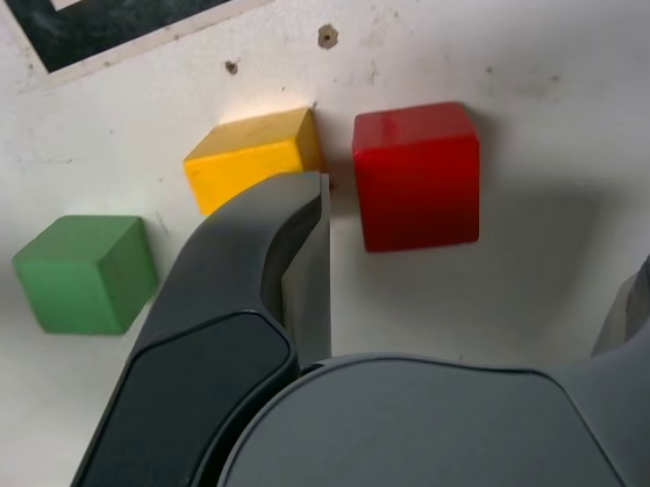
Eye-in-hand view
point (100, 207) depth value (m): 0.214
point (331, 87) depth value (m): 0.176
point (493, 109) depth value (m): 0.176
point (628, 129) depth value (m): 0.176
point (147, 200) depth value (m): 0.210
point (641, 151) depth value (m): 0.181
